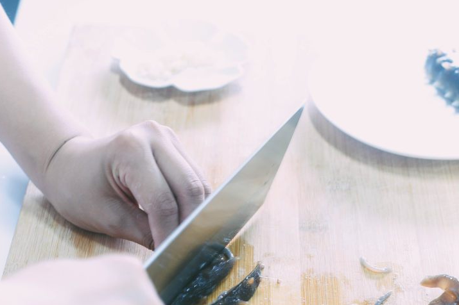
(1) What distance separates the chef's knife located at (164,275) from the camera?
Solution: about 0.466 m
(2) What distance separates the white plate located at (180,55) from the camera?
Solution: about 0.677 m
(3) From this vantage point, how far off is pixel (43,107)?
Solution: about 0.581 m
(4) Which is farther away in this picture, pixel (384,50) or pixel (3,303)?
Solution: pixel (384,50)
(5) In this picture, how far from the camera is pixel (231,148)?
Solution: about 0.621 m
